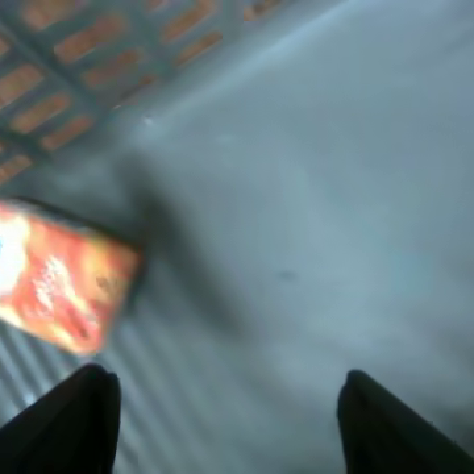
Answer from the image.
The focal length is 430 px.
The basket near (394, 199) closer than 7cm to the fingertips?
=> no
Is the blurred orange packet left or right of the gripper, and by how much?
=> Probably 8.1cm left.
Advance the TCP 4cm along its approach direction: would it remain short of the blurred orange packet?
=> yes
